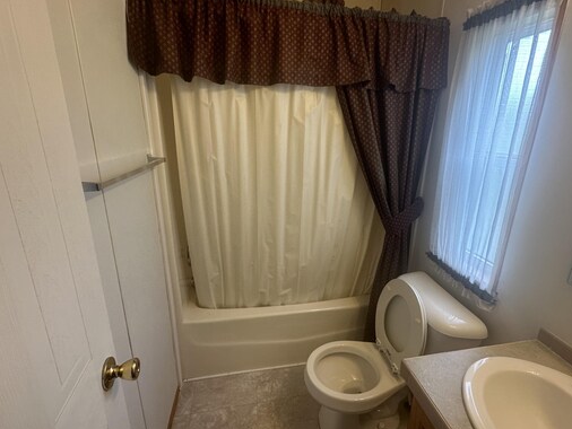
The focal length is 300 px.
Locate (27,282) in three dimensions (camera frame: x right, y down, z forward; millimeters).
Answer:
(-357, 95, 447)

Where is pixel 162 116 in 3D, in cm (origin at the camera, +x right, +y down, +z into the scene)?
(-64, -51, 162)

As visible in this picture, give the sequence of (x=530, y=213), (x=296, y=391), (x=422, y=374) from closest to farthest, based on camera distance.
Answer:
(x=422, y=374) < (x=530, y=213) < (x=296, y=391)

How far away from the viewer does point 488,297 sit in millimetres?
1202

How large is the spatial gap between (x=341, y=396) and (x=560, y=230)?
1.07 metres

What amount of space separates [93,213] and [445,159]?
4.92ft

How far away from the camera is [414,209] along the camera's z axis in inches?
67.1

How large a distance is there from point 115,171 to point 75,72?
1.00 ft

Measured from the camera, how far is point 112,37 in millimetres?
1093

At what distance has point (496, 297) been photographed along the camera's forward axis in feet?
3.91

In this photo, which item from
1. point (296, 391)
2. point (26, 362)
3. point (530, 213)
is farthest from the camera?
point (296, 391)

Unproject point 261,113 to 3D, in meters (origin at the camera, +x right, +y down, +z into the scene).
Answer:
(-0.12, -0.52, 1.57)

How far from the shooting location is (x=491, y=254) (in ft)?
3.99

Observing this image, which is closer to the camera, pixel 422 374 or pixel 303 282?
pixel 422 374

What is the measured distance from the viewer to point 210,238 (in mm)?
1762

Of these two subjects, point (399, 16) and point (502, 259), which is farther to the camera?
point (399, 16)

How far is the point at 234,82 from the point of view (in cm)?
148

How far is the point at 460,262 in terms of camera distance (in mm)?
1377

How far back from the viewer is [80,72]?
2.83ft

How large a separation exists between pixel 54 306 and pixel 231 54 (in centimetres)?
124

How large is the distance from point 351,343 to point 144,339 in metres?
1.04

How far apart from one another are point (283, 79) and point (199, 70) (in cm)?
38

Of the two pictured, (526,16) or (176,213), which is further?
(176,213)
